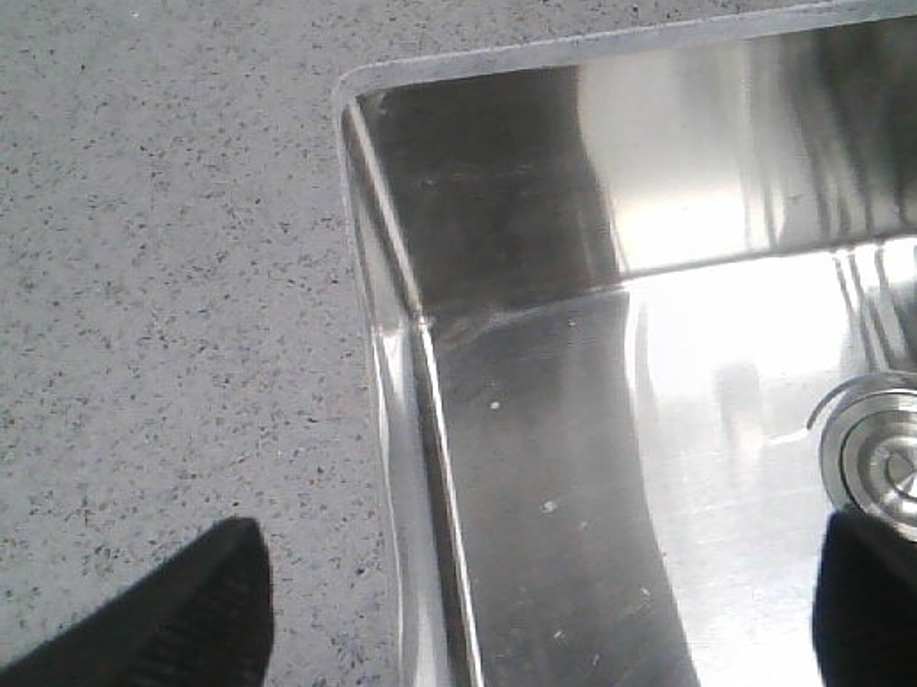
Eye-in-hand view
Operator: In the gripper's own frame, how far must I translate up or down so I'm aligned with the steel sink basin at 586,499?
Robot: You'd move 7.7 in down.
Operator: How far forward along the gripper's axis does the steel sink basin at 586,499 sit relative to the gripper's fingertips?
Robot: 13.5 in from the fingertips.
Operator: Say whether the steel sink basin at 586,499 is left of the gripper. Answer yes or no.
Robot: no
